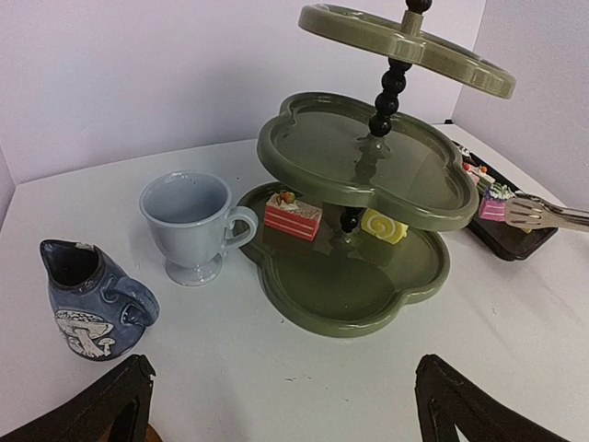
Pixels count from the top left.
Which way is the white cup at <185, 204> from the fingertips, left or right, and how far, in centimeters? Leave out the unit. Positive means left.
+10.6

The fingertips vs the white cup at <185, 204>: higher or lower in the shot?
lower

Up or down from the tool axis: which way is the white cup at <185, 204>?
down

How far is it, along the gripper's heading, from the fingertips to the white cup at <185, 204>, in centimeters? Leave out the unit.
23.3

